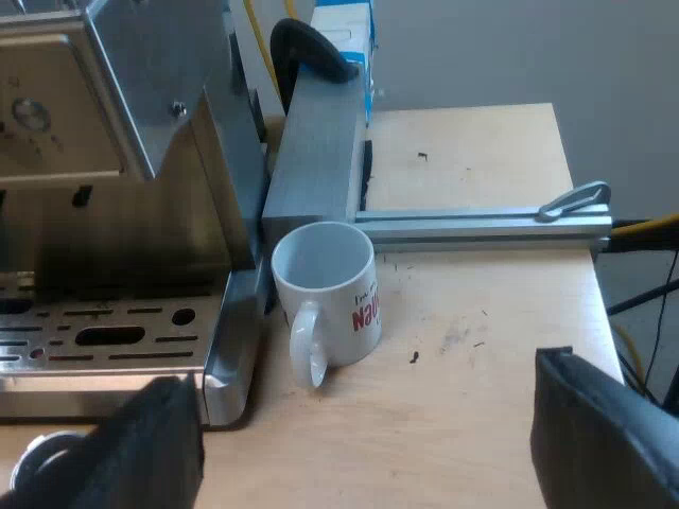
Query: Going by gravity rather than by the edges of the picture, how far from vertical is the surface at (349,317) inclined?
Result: 2°.
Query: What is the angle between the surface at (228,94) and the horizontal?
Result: 88°.
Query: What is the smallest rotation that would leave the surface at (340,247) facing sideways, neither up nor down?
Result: 15°.
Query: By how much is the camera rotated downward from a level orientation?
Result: 42°.
